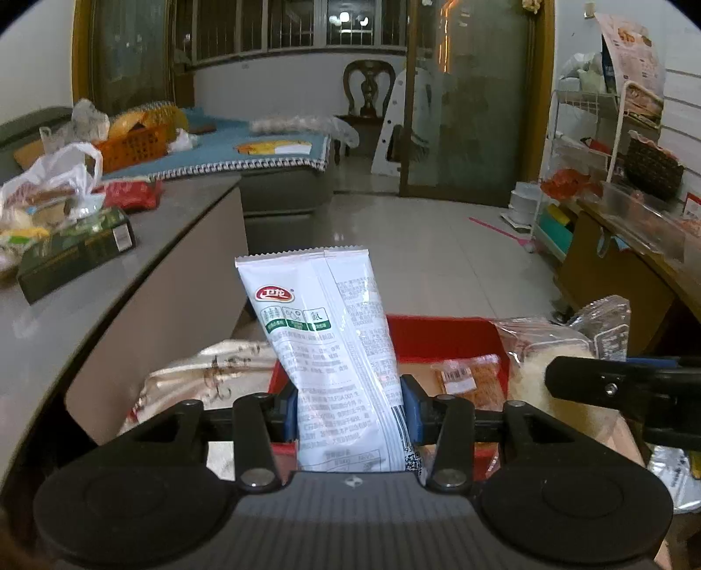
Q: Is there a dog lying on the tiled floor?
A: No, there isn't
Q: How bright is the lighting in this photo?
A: The indoor lighting is fairly dim, but objects can still be made out.
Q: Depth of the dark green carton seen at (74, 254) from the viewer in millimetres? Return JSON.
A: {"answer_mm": 301}
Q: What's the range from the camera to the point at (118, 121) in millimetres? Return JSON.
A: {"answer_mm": 750}
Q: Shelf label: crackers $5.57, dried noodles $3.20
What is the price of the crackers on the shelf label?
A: $5.57
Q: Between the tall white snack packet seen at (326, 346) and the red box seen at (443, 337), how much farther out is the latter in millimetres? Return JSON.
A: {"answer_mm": 255}
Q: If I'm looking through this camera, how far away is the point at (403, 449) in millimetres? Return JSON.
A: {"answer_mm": 115}
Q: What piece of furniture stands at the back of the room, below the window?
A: A dark wooden chair
